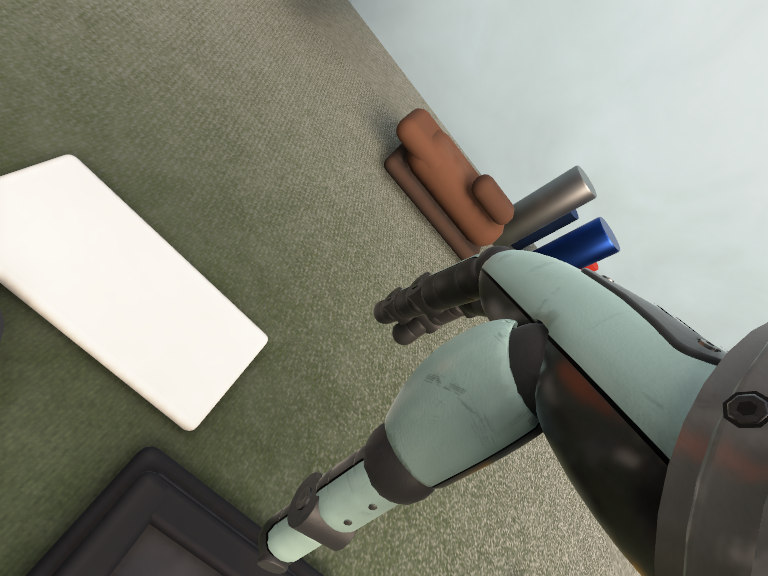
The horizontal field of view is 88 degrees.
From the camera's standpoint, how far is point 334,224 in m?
0.639

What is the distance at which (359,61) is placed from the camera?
3.167 ft

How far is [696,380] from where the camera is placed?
53mm

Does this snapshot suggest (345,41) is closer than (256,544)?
No

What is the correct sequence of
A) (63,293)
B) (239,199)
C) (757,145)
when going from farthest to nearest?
1. (757,145)
2. (239,199)
3. (63,293)

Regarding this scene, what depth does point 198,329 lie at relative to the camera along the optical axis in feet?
1.305

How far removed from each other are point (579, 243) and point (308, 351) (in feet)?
2.489

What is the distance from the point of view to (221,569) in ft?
1.014

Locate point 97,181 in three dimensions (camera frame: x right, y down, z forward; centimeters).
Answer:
(-28.2, -10.5, 39.0)

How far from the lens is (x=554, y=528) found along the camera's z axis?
0.704m

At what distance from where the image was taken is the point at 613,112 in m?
1.371

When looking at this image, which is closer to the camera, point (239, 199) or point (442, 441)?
point (442, 441)

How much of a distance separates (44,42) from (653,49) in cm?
153.8

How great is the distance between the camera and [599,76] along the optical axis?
1.327 metres

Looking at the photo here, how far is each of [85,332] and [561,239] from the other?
984 mm

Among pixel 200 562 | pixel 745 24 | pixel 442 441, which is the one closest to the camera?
pixel 442 441

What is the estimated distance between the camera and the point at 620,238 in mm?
1605

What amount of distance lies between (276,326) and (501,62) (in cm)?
135.9

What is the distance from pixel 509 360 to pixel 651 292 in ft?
6.439

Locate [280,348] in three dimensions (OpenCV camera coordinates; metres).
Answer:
(-0.124, 0.072, 0.473)

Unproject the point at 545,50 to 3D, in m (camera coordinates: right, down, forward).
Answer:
(0.545, -0.801, 1.336)

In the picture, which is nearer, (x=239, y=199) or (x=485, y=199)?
(x=239, y=199)
